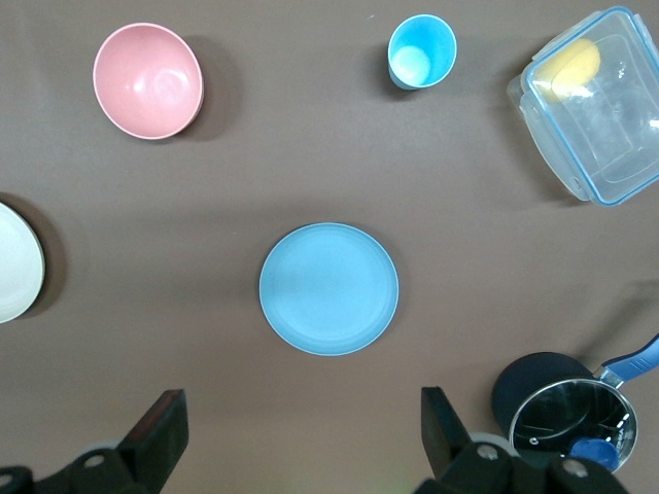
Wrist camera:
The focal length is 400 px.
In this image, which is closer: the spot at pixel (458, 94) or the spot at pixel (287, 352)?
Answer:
the spot at pixel (458, 94)
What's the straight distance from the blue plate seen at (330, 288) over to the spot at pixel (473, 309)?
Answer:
about 218 mm
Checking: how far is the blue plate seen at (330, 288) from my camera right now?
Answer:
about 596 mm
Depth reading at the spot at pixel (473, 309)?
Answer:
about 598 mm
